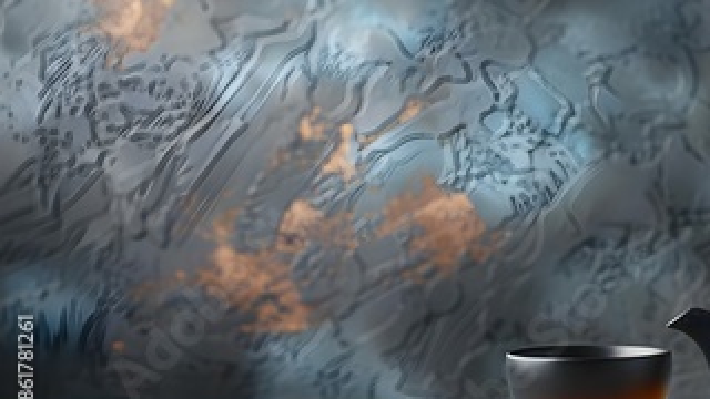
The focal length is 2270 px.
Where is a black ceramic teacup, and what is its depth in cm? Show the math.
Location: (589, 393)
Opposite edges: (509, 389), (664, 393)
Apparent span = √((664 - 509)² + (393 - 389)²) = 155 px
Actual span ≈ 8.4 cm
Distance from the camera = focal length · actual span / apparent span = 2270 · 8.4 / 155 = 123.0 cm
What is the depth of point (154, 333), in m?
1.645
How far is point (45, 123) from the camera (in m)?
1.640
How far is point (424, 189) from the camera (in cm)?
161.8
